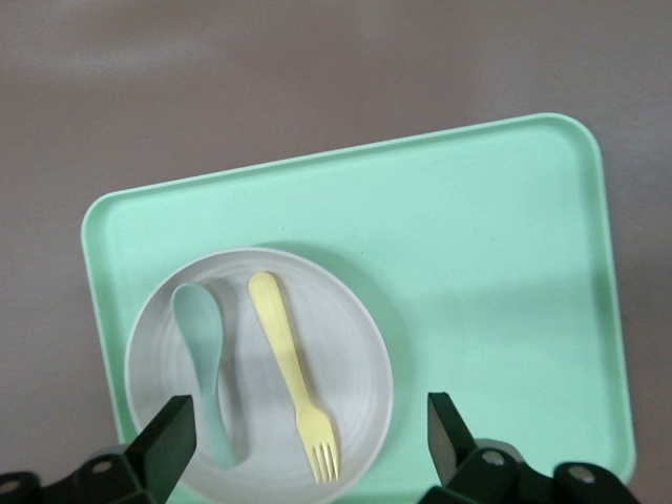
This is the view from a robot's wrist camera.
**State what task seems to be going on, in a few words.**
Handling tableware on a tray

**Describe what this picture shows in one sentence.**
A mint green tray on a brownish surface holds a pale round plate with a grey-green spoon and a yellow fork on it, with two black gripper fingers at the bottom edge.

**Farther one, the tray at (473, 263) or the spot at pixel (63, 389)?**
the spot at pixel (63, 389)

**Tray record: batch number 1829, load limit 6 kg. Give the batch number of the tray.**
1829

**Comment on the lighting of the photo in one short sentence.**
The lighting is soft and somewhat dim, with gentle shadows on the plate.

